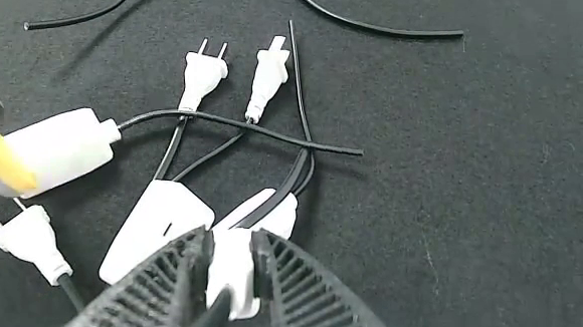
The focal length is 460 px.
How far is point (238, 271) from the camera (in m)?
0.118
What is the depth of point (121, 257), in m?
0.185
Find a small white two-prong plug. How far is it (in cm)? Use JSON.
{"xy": [206, 71], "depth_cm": 25.7}
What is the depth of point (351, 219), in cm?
21.7
